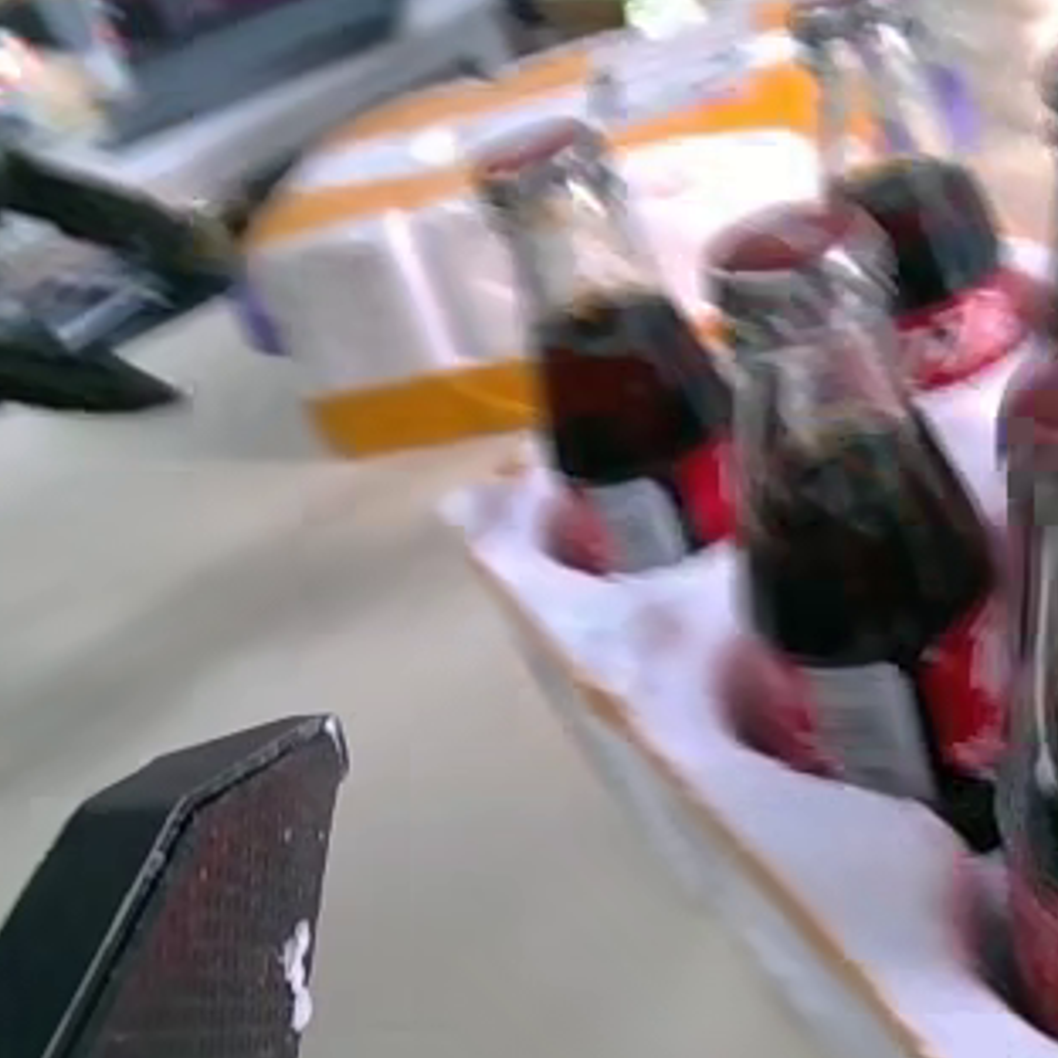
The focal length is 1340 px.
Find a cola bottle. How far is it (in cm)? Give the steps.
Pixel: (632, 391)
Endpoints: (567, 123), (665, 563)
Apparent size = √((665 - 567)² + (563 - 123)²) = 451 px
True size ≈ 9.6 cm
Distance = focal length · true size / apparent size = 1340 · 9.6 / 451 = 28.5 cm
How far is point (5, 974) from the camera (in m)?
0.064
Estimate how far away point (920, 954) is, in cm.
20.2
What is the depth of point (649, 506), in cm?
30.1
